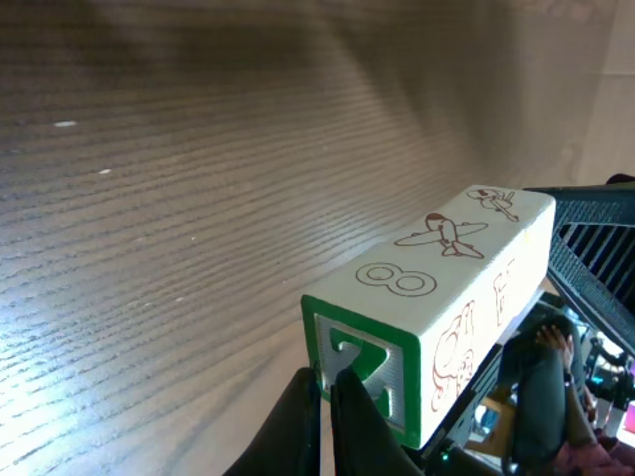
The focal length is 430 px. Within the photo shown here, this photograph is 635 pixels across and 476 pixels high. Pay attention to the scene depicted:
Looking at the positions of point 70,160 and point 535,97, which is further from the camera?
point 535,97

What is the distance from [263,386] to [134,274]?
4.13 inches

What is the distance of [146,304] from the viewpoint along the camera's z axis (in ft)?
0.525

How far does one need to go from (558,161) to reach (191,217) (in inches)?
24.36

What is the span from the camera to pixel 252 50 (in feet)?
0.544

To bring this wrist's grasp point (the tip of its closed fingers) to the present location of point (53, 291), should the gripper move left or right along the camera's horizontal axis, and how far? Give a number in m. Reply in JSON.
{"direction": "left", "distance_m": 0.083}

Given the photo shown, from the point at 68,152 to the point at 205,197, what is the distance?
51 millimetres

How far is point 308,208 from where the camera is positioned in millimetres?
217

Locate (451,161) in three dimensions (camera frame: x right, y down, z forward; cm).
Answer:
(10.5, -5.9, 33.2)

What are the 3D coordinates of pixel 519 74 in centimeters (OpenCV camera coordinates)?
(19.1, -15.4, 39.9)

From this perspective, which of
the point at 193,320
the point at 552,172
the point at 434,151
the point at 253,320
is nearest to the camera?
the point at 193,320

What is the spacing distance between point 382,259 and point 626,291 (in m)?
0.113

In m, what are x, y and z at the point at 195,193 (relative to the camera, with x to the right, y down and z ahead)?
(-0.046, -0.017, 0.163)

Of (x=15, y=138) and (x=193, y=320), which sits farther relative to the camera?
(x=193, y=320)

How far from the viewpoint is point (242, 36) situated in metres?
0.161

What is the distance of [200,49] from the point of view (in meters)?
0.149

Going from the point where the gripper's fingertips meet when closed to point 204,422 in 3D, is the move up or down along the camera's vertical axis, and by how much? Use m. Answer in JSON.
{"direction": "down", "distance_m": 0.052}

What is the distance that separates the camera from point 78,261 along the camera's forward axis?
0.137 meters

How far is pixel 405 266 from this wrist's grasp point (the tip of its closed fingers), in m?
0.035

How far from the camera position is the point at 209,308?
0.184 metres

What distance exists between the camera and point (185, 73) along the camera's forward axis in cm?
14.8

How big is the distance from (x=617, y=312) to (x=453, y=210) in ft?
0.261

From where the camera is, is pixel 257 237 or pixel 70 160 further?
pixel 257 237

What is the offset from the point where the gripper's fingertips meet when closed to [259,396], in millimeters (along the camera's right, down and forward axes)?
(-31, 49, 131)

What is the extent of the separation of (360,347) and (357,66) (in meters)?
0.167

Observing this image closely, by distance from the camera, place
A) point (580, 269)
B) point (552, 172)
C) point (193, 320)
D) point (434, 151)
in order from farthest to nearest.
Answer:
point (552, 172)
point (434, 151)
point (193, 320)
point (580, 269)

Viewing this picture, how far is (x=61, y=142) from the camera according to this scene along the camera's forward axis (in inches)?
4.91
